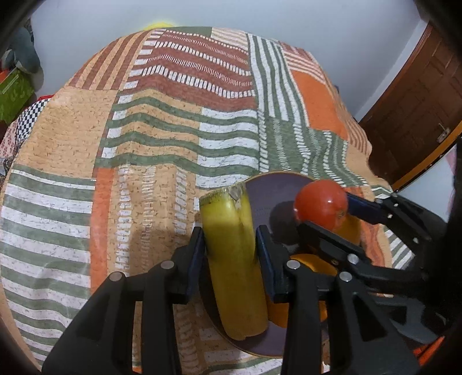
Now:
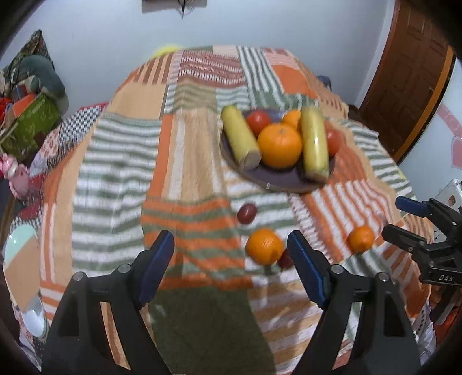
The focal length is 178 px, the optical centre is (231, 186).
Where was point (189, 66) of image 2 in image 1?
[164, 58]
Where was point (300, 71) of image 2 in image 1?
[326, 87]
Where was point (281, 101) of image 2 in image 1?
[305, 144]
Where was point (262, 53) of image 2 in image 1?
[281, 50]
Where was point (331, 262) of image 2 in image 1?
out of view
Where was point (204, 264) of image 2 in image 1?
out of view
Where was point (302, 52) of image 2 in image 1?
[314, 54]
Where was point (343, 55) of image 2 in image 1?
[357, 66]
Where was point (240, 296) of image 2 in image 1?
out of view
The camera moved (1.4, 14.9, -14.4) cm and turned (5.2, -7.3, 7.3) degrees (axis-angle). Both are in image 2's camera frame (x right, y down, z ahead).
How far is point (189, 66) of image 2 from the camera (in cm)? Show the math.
Match in image 1: (164, 58)
Lens distortion: too large to triangulate
Depth ≈ 35.9 cm
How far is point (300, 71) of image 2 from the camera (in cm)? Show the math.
Match in image 1: (326, 87)
Lens distortion: too large to triangulate
Depth ≈ 48.1 cm
